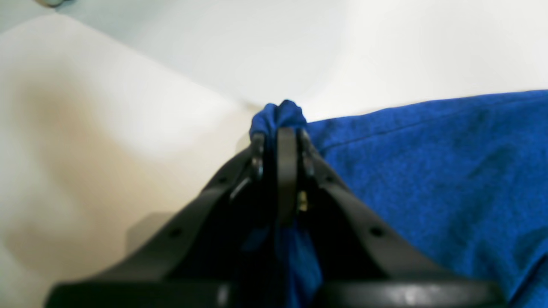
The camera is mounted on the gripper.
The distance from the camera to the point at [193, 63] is 0.139 meters.
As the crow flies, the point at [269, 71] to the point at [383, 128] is 0.071 meters.
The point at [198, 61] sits 0.139 meters from the camera.
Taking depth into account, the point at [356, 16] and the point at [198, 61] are 0.100 meters apart.
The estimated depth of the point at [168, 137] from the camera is 0.130 meters.
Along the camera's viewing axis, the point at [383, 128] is 0.123 meters out.
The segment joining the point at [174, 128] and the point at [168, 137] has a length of 0.006 meters.
